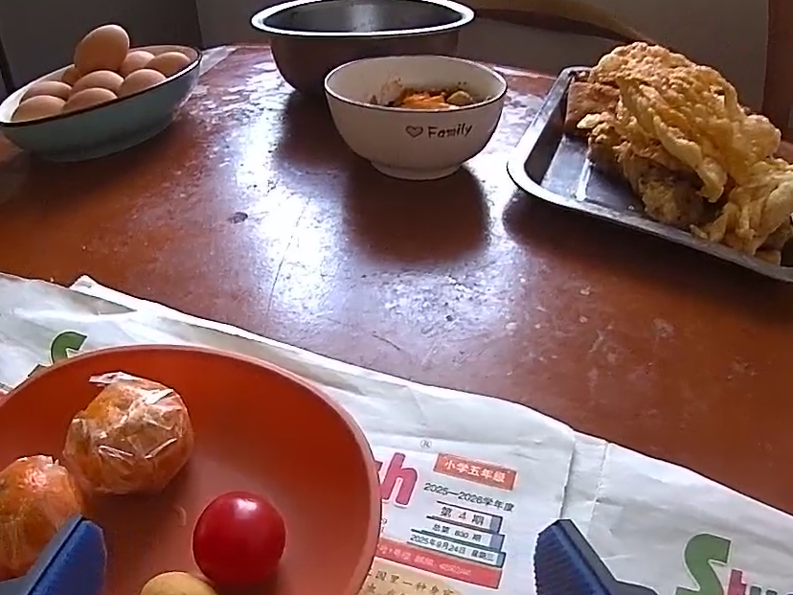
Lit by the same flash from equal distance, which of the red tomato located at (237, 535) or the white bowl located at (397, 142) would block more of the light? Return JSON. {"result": "the white bowl"}
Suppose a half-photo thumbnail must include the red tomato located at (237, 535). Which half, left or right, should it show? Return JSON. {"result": "left"}
